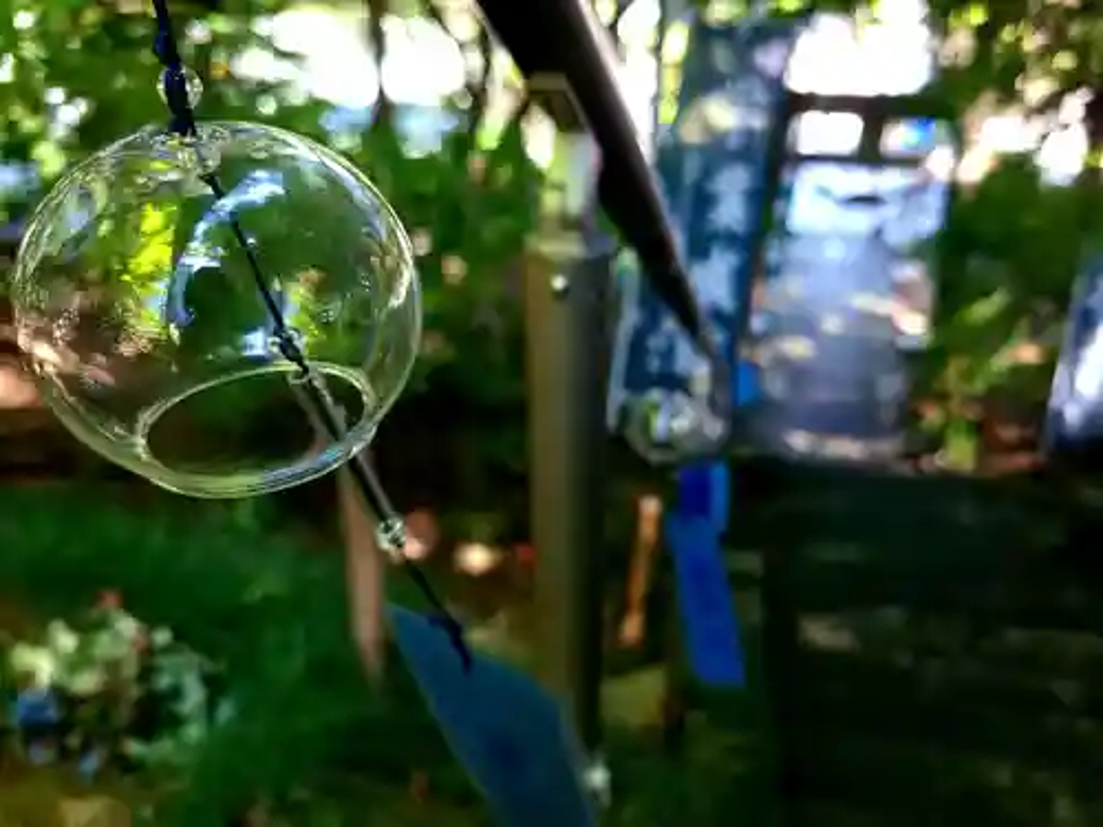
Operator: What's the camera's distance to the blue ribbon located at [704, 574]? Spell it out.
Robot: One hundred forty-seven centimetres
Operator: Any idea how wide the blue ribbon located at [704, 574] is? Spell it out.
Robot: Three centimetres
